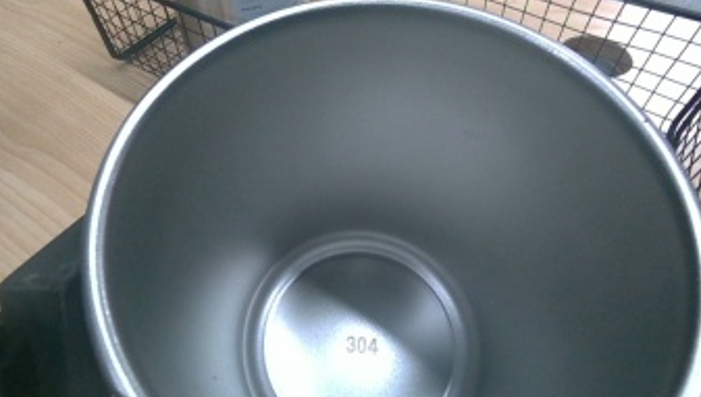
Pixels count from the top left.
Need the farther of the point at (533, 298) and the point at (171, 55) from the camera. point at (171, 55)
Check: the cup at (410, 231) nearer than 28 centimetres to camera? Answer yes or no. Yes.
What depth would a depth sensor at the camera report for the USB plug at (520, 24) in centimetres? Not in frame.
